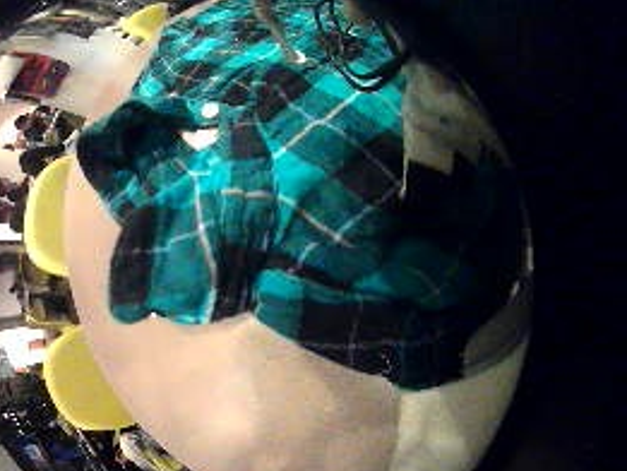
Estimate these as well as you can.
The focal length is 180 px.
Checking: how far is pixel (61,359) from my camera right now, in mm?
65mm.
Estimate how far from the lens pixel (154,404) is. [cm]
Its depth is about 7cm.
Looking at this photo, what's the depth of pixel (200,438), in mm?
It's 66mm away.
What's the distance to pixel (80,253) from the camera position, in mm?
Around 98mm.
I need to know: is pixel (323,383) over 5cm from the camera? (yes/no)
yes
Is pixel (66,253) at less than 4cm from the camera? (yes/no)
no
